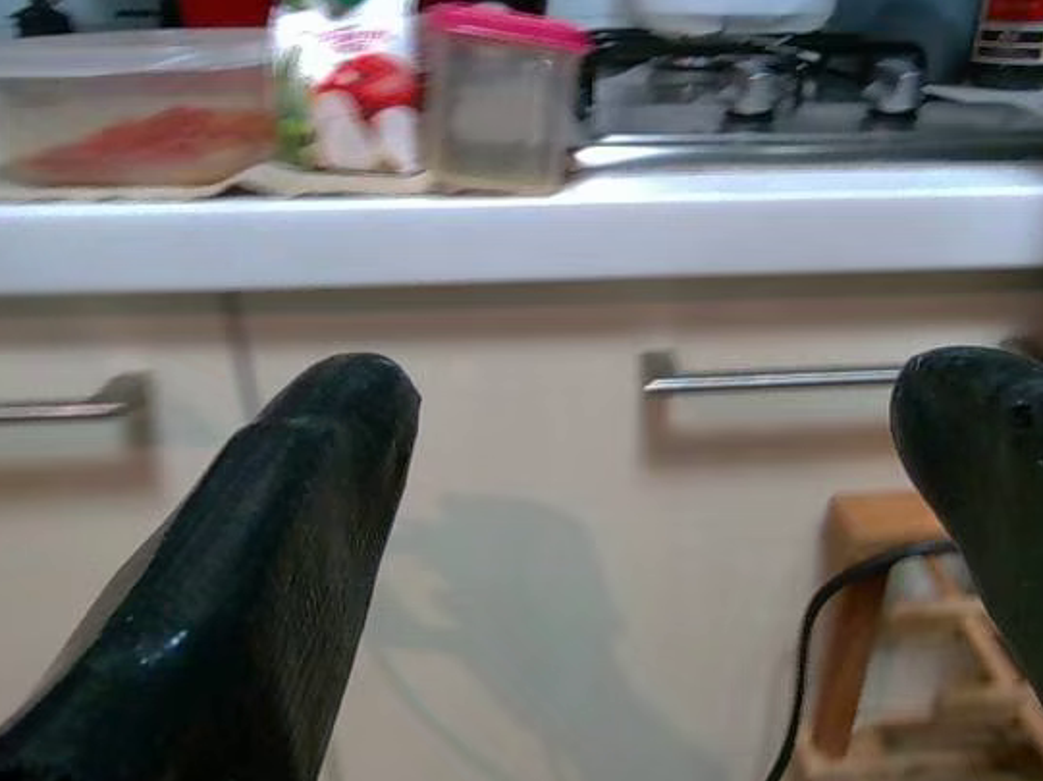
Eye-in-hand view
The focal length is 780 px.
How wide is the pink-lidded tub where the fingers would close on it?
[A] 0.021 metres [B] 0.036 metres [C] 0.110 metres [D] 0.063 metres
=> [D]
